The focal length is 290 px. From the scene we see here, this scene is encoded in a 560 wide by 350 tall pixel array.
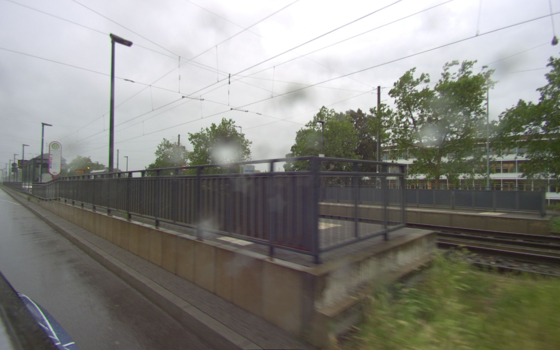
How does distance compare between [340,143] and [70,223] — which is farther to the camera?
[340,143]

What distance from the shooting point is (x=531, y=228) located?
8.32 metres

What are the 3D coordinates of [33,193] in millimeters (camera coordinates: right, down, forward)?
(-15909, 1222, 19160)

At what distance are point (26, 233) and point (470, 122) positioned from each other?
29176 millimetres

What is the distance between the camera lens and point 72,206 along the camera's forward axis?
30.2 feet

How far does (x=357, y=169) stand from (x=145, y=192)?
3464cm

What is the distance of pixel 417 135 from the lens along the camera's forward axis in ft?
87.3

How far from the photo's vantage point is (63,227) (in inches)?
321

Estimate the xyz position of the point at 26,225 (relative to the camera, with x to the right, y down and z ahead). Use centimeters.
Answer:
(-832, 166, 970)

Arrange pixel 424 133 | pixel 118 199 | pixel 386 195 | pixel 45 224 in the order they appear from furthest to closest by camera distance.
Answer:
pixel 424 133
pixel 386 195
pixel 45 224
pixel 118 199

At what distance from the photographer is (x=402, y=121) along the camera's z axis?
2713cm

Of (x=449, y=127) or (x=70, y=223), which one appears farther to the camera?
(x=449, y=127)

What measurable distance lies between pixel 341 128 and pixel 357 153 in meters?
7.79

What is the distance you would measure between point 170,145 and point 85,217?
61058 mm

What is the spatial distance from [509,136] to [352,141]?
14.7 m

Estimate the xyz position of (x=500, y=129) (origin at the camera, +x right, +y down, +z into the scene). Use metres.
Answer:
(18.20, -3.53, 23.54)

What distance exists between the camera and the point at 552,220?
316 inches

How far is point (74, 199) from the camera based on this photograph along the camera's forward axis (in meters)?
9.80

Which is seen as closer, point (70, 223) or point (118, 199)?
point (118, 199)

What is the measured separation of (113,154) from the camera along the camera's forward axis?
7772 millimetres

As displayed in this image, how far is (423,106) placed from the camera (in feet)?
91.1

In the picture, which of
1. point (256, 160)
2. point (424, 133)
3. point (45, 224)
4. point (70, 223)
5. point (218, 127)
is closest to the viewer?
point (70, 223)

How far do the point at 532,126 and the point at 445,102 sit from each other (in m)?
5.87
